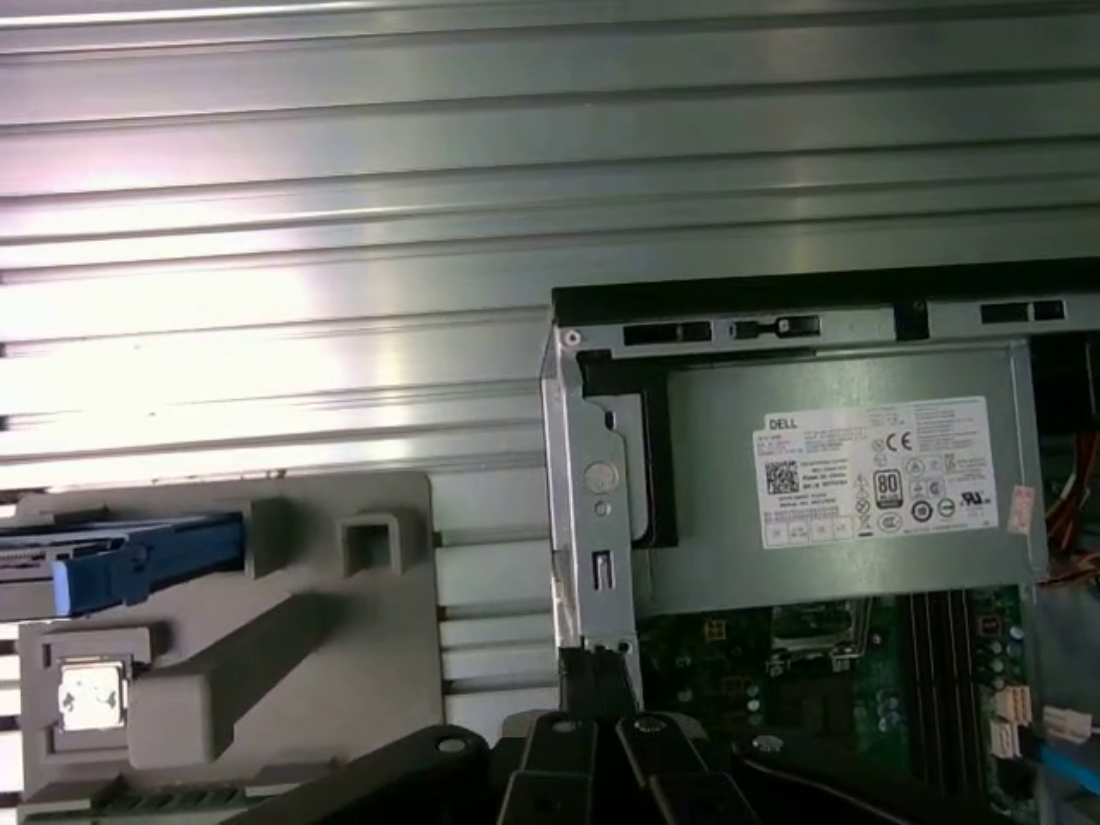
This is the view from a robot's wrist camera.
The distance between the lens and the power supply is 21.4 cm.
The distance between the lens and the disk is 24.0 cm.
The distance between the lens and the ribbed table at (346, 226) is 37.2 cm.
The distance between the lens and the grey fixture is 34.6 cm.
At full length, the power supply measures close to 11.8 cm.
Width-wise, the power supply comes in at 7.8 cm.
